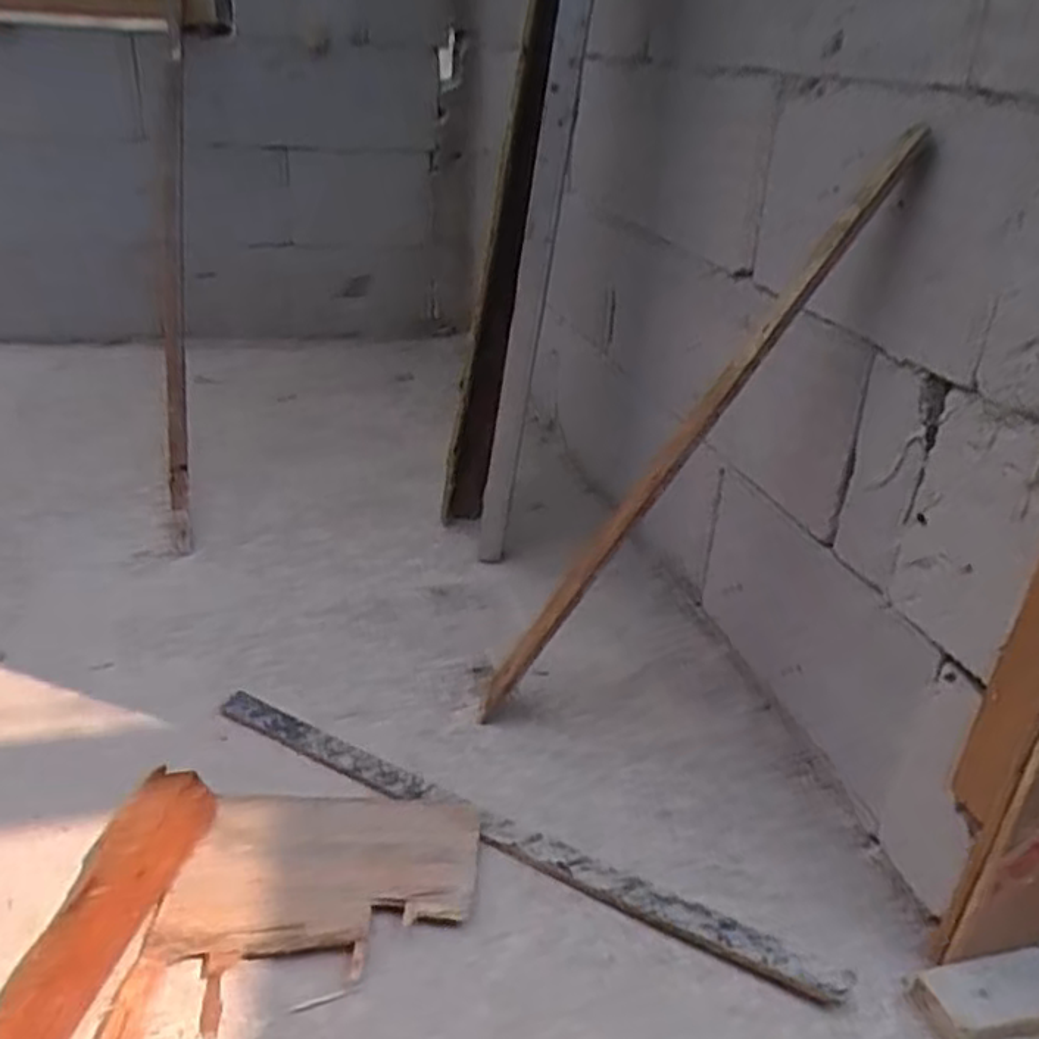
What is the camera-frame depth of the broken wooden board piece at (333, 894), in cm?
76.7
